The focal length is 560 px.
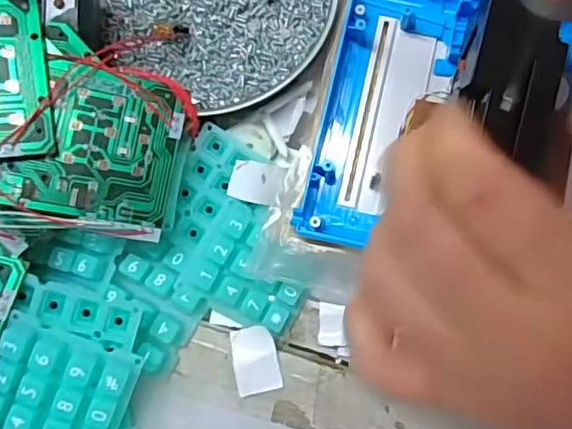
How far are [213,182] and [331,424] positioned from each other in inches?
5.00

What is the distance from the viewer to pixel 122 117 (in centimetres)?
26.6

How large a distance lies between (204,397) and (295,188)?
0.106 metres

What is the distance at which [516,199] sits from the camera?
0.137m

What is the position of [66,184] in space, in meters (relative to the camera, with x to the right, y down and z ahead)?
(-0.095, -0.014, 0.259)

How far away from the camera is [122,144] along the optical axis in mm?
266

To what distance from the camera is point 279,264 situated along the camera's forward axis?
0.263 m

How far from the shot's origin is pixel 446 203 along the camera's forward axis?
14.3 centimetres

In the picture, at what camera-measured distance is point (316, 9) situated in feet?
0.960

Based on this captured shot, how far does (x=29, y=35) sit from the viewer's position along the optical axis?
0.253 m

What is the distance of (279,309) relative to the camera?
276 mm

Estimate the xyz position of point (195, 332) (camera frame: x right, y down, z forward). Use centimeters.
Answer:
(-4.1, 5.5, 27.7)

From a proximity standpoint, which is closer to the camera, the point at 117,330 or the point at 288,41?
the point at 117,330

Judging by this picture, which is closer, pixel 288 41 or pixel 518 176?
pixel 518 176

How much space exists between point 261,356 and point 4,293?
0.113 m

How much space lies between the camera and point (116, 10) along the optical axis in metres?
0.309

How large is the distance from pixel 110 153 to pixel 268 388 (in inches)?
5.10

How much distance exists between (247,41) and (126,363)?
0.168 meters

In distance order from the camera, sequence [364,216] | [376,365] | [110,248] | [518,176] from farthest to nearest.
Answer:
[110,248]
[364,216]
[376,365]
[518,176]

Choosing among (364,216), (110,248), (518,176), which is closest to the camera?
(518,176)

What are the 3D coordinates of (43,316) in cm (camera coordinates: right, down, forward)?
(-10.3, 4.3, 26.1)

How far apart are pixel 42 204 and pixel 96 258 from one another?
3.5 centimetres

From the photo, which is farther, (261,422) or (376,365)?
(261,422)
